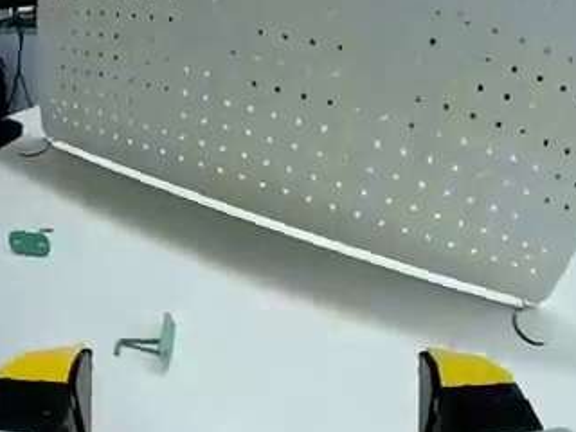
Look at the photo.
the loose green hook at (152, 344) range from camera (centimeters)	26.4
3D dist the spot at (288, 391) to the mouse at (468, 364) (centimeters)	no mouse in view
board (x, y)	(371, 74)
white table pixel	(335, 364)
